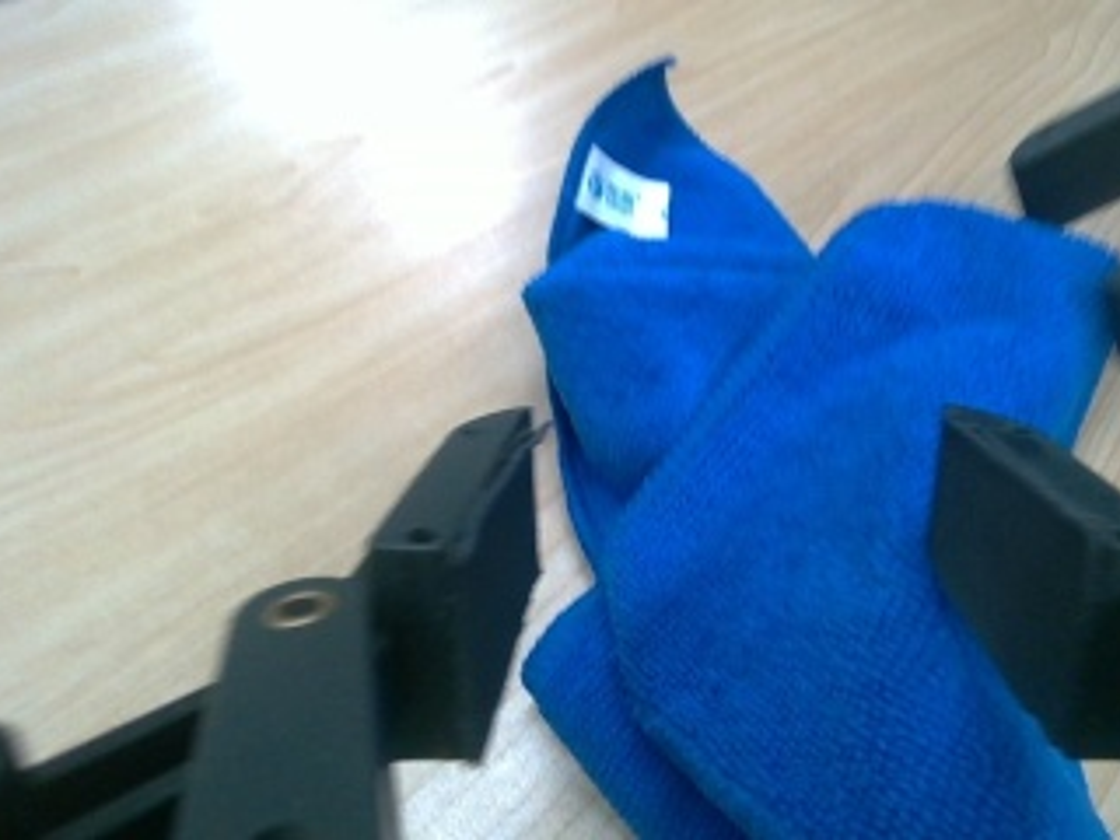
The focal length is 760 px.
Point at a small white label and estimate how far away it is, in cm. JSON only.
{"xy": [621, 197], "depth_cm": 22.7}
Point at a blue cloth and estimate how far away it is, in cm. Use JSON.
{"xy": [775, 698], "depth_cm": 13.0}
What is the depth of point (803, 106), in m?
0.295
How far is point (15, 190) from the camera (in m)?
0.247
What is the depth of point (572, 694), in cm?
14.3
